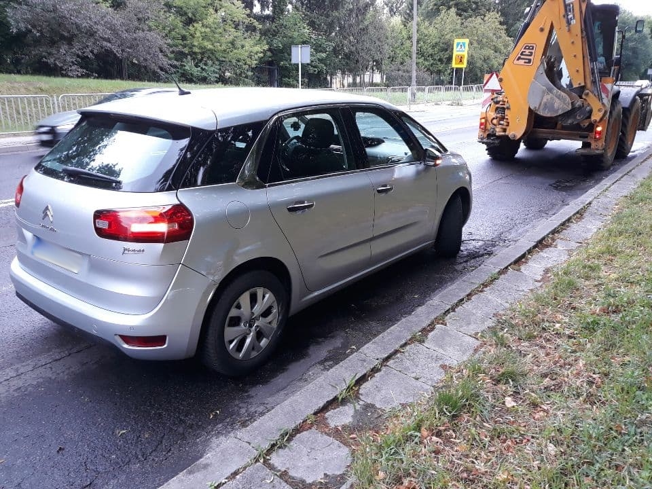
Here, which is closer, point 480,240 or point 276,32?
point 480,240

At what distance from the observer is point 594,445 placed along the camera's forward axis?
243cm

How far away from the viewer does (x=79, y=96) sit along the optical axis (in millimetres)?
16359

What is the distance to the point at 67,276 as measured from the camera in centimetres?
304

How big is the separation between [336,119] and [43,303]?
7.65 feet

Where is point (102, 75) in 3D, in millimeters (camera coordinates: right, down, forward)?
(-11506, -8712, 27266)

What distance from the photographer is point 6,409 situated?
304cm

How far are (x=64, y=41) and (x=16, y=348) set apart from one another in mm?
24521

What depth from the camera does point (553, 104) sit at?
9.38m

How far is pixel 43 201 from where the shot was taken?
3135 mm

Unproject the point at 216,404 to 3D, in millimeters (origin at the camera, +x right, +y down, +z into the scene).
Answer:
(-650, 948, 3145)

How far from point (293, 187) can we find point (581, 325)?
7.03 feet

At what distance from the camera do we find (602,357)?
3.17 meters

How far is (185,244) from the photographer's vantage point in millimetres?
2832

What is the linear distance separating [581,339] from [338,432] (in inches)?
69.6

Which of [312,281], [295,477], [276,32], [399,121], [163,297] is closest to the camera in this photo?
[295,477]

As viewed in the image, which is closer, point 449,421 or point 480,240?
point 449,421

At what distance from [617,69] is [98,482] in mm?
12120

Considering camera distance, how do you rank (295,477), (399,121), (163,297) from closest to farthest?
(295,477) → (163,297) → (399,121)

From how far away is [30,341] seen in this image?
3.75m

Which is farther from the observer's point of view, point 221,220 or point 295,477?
point 221,220

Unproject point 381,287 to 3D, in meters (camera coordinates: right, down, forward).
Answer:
(0.51, 0.40, 4.91)

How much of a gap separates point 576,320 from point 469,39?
51.9m
